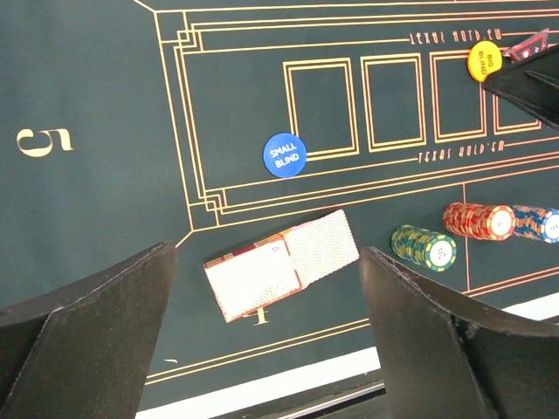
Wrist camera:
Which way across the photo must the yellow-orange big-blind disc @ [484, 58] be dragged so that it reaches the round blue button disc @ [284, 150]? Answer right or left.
left
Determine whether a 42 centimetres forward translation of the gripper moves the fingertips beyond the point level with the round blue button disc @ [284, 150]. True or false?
true
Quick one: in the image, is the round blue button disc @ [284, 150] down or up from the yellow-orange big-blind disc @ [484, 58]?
down
